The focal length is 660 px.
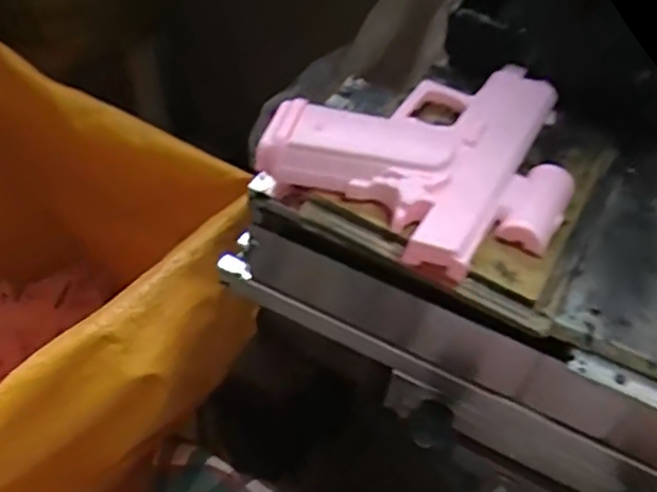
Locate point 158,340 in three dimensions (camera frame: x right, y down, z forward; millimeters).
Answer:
(-114, 64, 443)

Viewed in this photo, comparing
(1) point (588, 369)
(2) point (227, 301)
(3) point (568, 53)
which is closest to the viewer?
(1) point (588, 369)

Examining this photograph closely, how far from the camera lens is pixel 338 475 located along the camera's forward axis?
92.8cm

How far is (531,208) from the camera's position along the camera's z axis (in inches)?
10.99

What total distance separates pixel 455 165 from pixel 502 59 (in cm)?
10.0

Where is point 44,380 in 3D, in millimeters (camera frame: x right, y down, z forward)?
(-174, 82, 404)

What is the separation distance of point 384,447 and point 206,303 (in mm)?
537

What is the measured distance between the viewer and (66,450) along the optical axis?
1.404 ft

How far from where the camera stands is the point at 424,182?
27.6 centimetres

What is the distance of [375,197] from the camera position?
0.283m

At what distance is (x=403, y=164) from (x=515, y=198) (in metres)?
0.050

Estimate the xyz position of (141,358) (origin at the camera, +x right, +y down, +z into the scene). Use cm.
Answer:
(-12.3, 7.4, 43.4)

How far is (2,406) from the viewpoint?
1.288 feet

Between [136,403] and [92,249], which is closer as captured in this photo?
[136,403]

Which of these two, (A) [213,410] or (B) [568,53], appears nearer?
(B) [568,53]

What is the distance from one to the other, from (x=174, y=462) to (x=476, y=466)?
0.266 metres

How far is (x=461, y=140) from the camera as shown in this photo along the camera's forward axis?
294 millimetres

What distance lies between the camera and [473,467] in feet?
1.171

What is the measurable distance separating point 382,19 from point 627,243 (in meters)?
0.582

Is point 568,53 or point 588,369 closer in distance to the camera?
point 588,369

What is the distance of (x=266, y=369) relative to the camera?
0.996m

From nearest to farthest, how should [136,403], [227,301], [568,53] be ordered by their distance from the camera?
[568,53], [136,403], [227,301]

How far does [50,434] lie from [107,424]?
37 mm
